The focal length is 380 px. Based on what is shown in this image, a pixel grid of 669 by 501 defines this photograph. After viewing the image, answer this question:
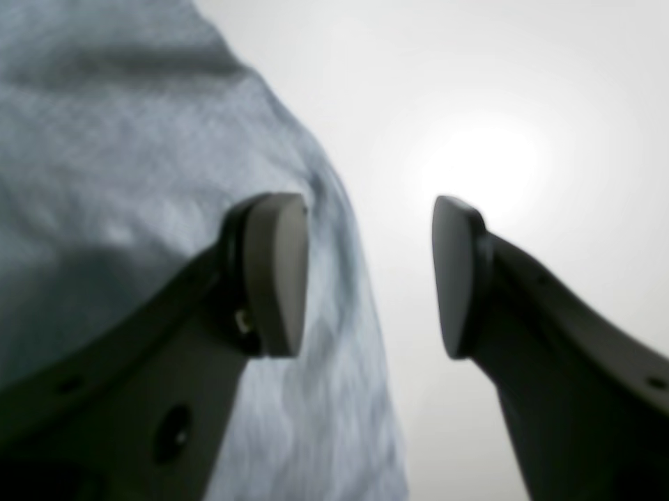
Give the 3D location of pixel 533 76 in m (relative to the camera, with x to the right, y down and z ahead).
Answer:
(0.128, -0.112, 0.235)

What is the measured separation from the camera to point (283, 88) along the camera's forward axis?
0.639 ft

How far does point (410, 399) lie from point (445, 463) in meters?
0.048

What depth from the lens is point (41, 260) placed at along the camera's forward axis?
167 millimetres

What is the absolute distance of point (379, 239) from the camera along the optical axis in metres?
0.209

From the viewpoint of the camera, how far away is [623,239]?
25.5cm

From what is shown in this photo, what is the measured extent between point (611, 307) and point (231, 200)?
260mm

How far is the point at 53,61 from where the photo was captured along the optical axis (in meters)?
0.171

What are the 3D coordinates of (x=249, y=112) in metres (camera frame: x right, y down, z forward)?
(-0.041, -0.068, 0.191)

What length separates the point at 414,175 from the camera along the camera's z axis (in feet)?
0.703

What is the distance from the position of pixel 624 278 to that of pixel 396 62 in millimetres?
217

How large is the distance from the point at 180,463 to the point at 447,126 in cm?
20.7

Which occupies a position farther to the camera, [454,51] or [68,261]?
[454,51]

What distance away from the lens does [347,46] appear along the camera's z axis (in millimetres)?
203

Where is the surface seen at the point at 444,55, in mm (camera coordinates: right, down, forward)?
(65, -114, 218)

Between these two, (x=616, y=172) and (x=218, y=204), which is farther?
(x=616, y=172)

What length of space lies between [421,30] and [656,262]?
0.782 ft

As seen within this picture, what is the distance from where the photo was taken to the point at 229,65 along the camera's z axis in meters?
0.188

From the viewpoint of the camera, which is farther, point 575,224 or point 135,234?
point 575,224

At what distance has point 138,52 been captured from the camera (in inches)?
7.02

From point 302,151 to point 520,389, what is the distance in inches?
6.15
